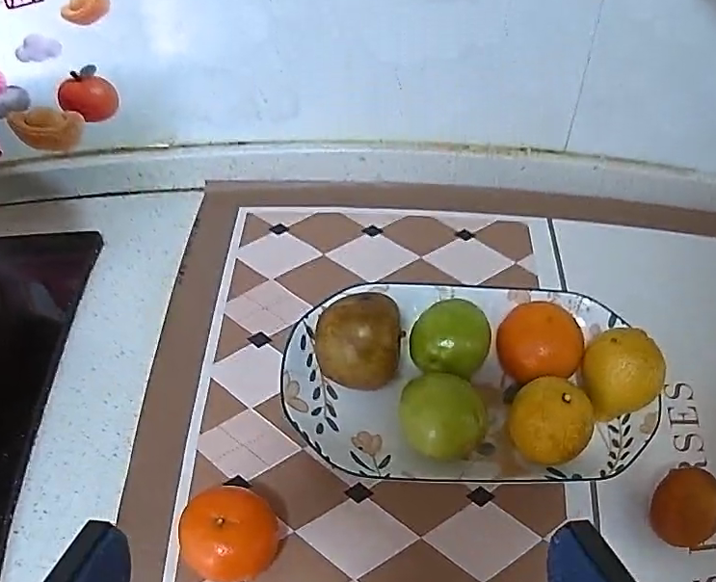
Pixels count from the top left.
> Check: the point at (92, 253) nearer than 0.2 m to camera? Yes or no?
No
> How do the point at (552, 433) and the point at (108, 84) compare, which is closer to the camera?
The point at (552, 433)
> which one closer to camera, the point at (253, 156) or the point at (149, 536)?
The point at (149, 536)
